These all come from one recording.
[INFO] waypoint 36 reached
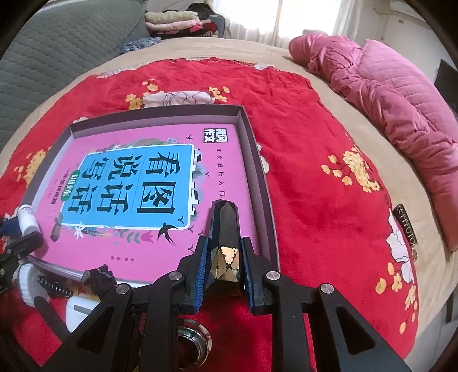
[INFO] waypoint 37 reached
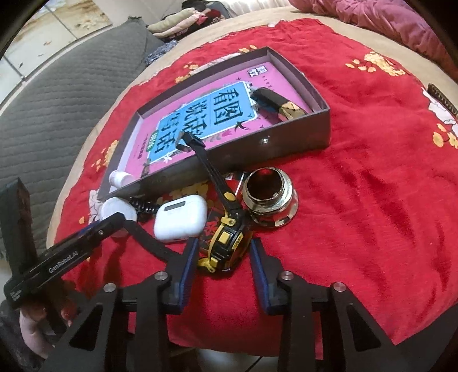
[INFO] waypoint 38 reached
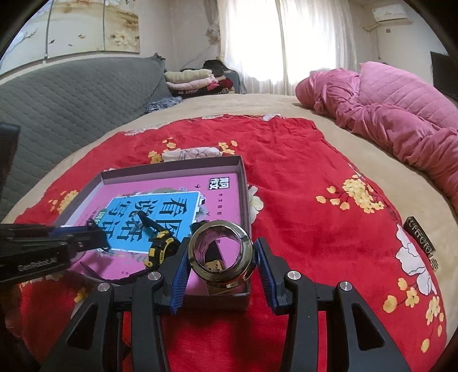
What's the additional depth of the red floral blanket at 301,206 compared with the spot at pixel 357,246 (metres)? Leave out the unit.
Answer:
0.055
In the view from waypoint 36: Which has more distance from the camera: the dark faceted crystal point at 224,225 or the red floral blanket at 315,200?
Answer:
red floral blanket
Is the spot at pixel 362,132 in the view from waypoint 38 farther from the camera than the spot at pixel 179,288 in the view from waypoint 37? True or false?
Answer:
true
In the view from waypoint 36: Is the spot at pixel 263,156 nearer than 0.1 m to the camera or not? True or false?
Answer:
false
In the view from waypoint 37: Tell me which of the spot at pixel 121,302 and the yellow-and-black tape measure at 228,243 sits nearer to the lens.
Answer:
spot at pixel 121,302
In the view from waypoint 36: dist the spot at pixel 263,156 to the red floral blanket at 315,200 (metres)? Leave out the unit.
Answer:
0.082
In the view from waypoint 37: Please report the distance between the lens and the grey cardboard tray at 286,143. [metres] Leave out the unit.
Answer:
0.137
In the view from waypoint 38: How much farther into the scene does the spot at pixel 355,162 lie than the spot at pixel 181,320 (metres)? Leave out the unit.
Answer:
0.214
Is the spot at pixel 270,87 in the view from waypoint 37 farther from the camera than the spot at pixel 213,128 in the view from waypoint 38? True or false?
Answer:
false
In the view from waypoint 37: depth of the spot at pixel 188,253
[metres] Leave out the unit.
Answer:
0.100
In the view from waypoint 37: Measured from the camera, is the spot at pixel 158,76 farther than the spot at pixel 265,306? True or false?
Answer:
true
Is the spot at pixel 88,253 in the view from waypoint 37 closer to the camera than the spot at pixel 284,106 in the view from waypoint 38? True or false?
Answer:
true
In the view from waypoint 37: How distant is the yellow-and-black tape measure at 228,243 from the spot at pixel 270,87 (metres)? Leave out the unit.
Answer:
0.209
